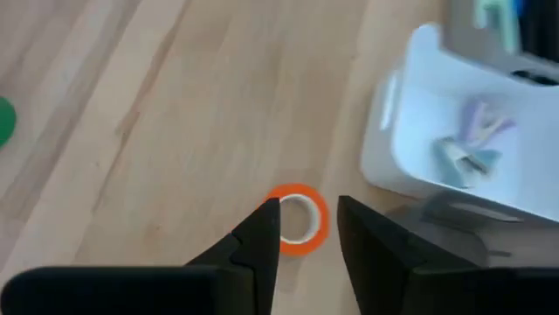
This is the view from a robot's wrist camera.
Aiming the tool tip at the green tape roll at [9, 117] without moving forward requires 24.5 centimetres left and 0.4 centimetres up.
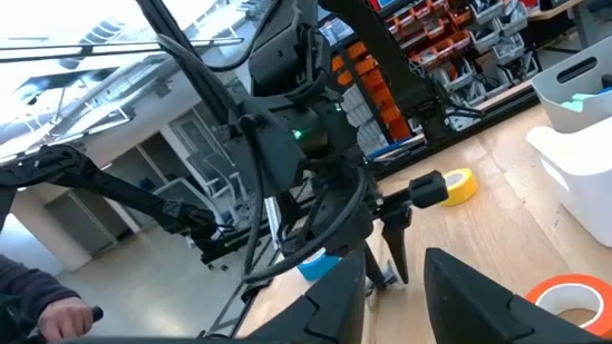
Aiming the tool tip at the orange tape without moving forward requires 14.6 centimetres right and 9.8 centimetres down.
